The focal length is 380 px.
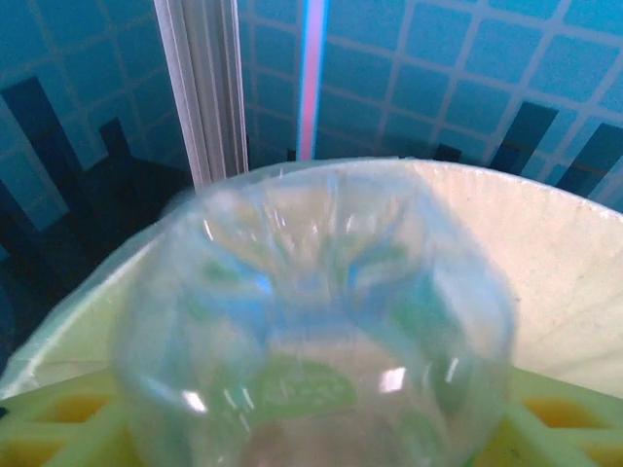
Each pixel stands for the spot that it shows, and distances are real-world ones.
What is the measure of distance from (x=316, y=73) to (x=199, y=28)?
0.087 meters

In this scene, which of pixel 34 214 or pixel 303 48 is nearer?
pixel 34 214

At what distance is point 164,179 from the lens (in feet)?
1.040

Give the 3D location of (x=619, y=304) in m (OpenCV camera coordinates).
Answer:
(0.138, 0.032, 0.168)

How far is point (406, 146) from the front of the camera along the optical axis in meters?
0.279

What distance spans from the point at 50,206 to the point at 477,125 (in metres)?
0.277

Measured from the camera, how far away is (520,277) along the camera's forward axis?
0.196m

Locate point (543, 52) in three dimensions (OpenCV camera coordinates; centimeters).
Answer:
(12.7, -9.9, 20.4)

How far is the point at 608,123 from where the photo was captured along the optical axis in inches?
8.37

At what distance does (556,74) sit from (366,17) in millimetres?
114

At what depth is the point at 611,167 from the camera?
22.7cm

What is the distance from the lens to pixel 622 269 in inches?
6.40

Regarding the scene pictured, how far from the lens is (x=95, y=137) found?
24.3 cm

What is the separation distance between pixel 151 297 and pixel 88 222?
6.92 inches

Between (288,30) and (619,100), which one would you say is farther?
(288,30)

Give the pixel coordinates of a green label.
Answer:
[306, 387]

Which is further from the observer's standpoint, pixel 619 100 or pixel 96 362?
pixel 619 100

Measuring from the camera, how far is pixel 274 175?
0.509 feet
